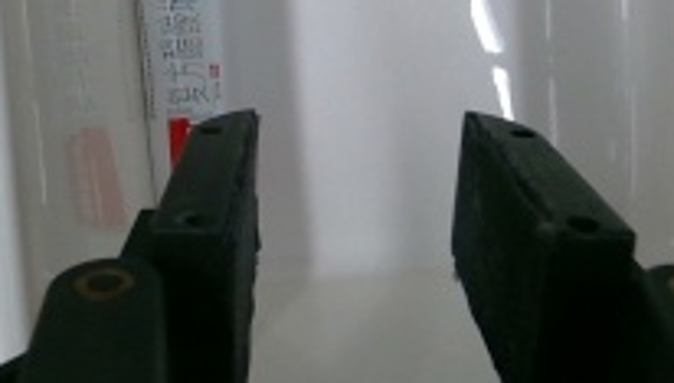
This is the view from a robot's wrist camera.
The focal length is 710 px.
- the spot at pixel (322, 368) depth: 0.25 m
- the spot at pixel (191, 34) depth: 0.22 m
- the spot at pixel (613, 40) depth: 0.24 m
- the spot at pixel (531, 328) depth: 0.08 m
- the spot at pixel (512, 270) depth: 0.08 m
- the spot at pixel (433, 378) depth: 0.25 m
